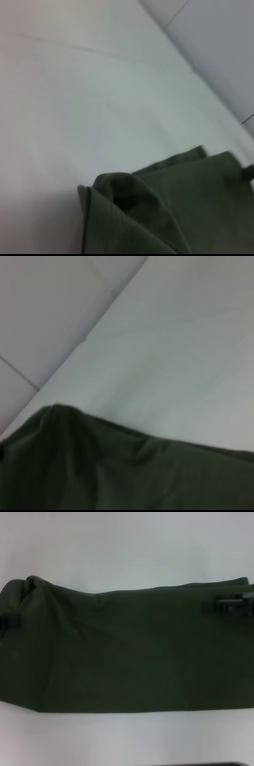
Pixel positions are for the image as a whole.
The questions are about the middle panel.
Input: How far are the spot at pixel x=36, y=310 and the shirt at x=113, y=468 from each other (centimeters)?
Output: 59.9
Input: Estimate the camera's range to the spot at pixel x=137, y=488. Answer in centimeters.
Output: 35.8
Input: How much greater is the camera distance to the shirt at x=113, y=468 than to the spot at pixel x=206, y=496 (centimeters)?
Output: 10.6
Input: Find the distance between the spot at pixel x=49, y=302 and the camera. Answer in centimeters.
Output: 88.5
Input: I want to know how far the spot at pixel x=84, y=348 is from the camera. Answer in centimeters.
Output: 85.7
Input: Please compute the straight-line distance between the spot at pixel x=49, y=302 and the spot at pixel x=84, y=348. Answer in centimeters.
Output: 16.5
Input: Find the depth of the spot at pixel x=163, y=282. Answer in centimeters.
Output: 80.3
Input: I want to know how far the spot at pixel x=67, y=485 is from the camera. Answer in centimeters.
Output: 42.1
